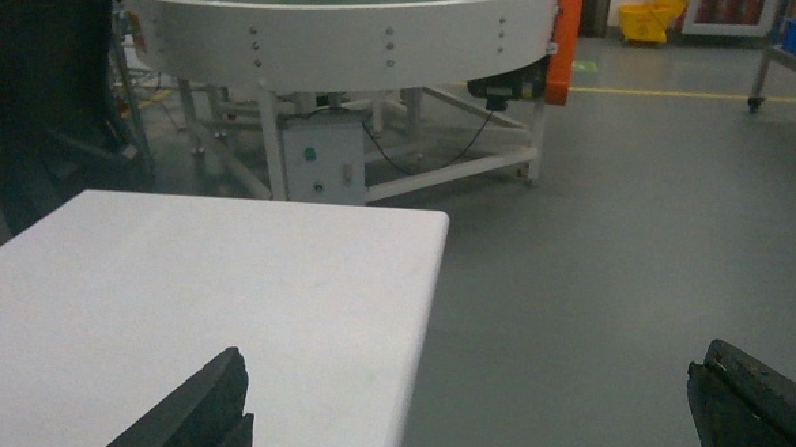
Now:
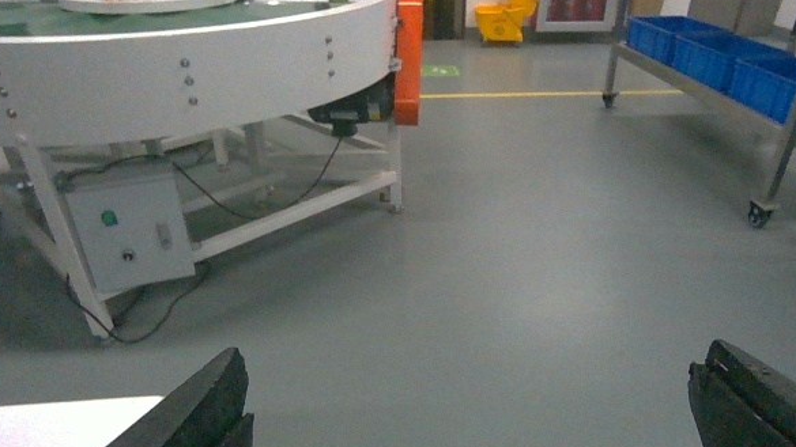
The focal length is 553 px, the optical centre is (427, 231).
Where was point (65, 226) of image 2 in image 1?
[278, 157]
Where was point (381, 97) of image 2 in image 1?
[535, 77]
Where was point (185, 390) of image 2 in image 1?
on the gripper
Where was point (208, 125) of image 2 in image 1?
[400, 84]
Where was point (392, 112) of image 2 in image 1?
[543, 91]
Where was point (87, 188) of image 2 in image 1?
[298, 128]
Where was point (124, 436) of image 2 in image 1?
on the gripper
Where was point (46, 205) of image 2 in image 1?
[269, 138]
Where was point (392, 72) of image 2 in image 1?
[548, 55]
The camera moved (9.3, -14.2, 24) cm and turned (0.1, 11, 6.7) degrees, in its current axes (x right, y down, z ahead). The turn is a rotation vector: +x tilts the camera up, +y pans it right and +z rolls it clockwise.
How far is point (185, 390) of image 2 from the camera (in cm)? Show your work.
Same point in image 1: it moves with the camera, so can't triangulate
Depth ~ 8.4 cm
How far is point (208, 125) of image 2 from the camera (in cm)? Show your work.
Same point in image 1: (400, 84)
Lens distortion: small
With the camera's turn undone = (400, 84) rotated by (-0.1, -11, -6.7) degrees = (274, 91)
Disparity in x = 274 - 208 = 66 px
Pixels from centre = 274 - 427 = -153 px
Depth = (focal length * move right - pixels from centre * move ahead) / disparity = (553 * 9.3 - (-153) * 24) / 66 = (5142.9 - (-3672)) / 66 = 8814.9 / 66 = 133.6 cm
